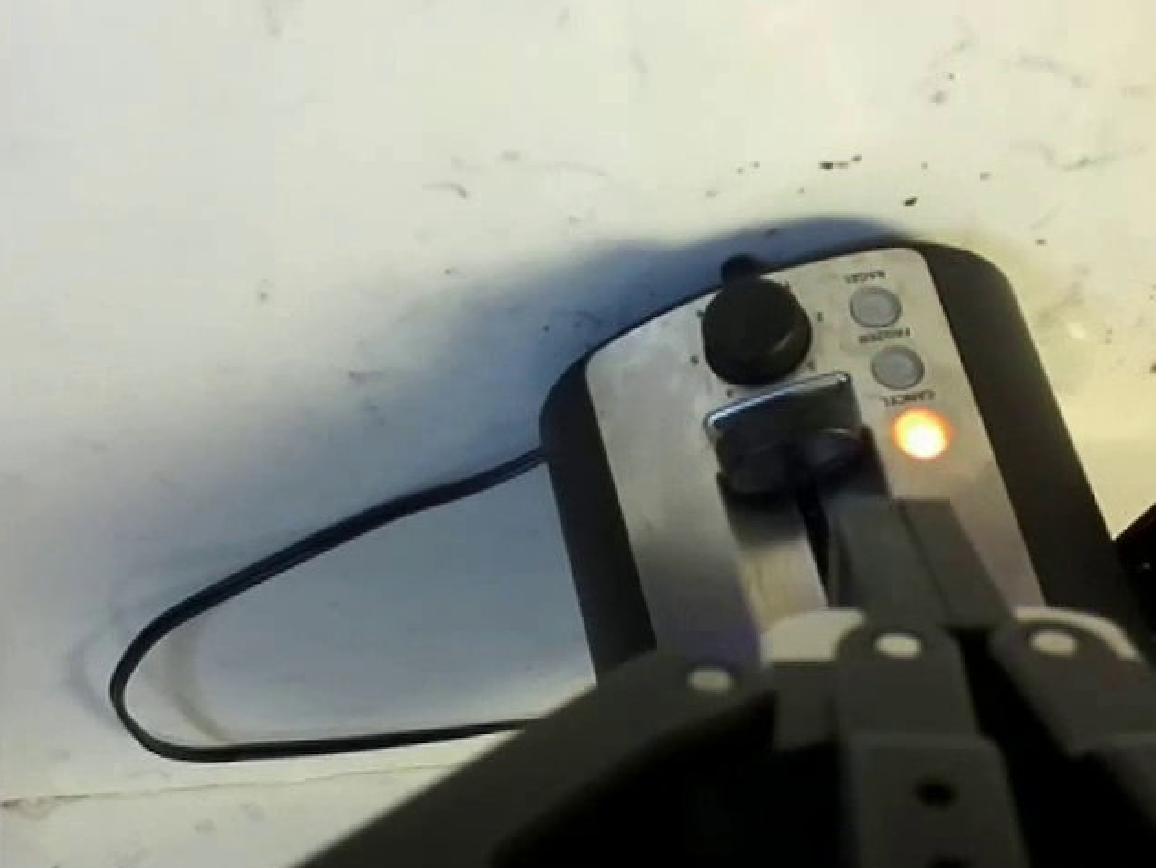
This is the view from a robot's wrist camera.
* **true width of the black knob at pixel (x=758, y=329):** 2.7 centimeters
